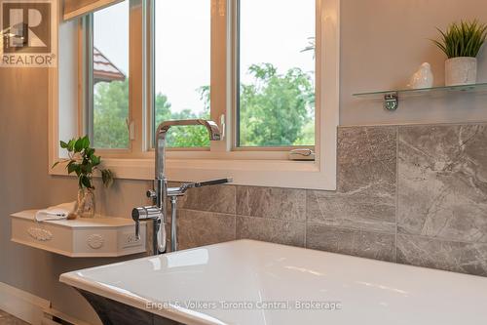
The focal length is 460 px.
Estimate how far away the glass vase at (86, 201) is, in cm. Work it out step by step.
Opposite edges: (85, 188), (85, 217)
Physical size ≈ 15.7 cm
Size in the image = 217 - 188 = 29 px
Distance = focal length * physical size / size in the image = 460 * 15.7 / 29 = 249.0 cm
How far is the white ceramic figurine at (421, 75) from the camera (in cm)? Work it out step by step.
Opposite edges: (423, 62), (423, 88)
Physical size ≈ 7.9 cm
Size in the image = 88 - 62 = 26 px
Distance = focal length * physical size / size in the image = 460 * 7.9 / 26 = 139.8 cm
